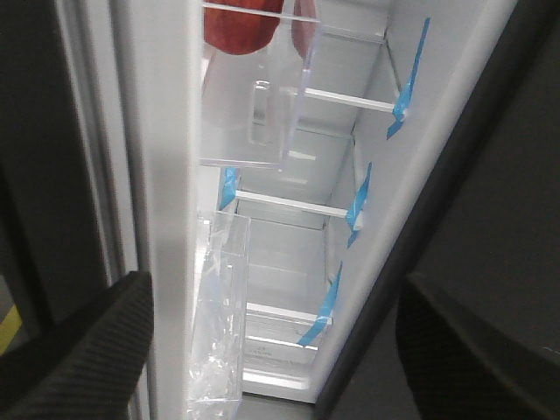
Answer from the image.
### Give me the depth of the fridge at pixel (351, 175). (Unit: mm)
1048 millimetres

### How far away does pixel (89, 121) sit from the point where this was shot? (Unit: mm)
156 millimetres

### If you stretched a string from the fridge at pixel (351, 175) straight to pixel (89, 388), how long would it be? (Unit: mm)
991 millimetres

### Can you tell if pixel (19, 46) is more than 260 millimetres away from the camera?
No

### Determine the distance from pixel (89, 121) to pixel (49, 195). (Unit: mm)
34 millimetres

